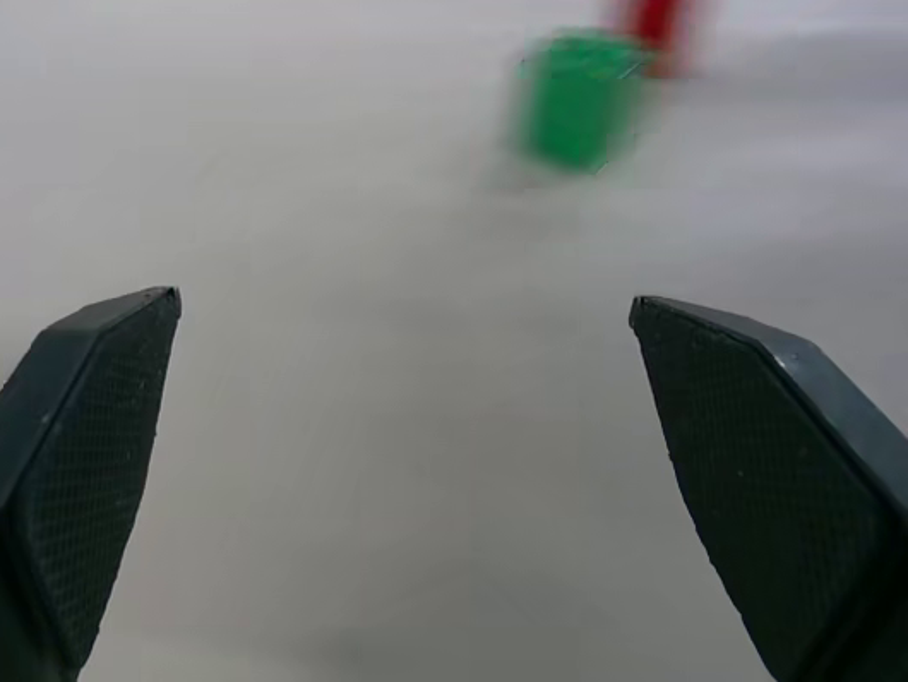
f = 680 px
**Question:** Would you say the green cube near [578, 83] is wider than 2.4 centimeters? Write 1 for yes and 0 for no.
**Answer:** 1

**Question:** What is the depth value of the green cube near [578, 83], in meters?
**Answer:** 0.251 meters.

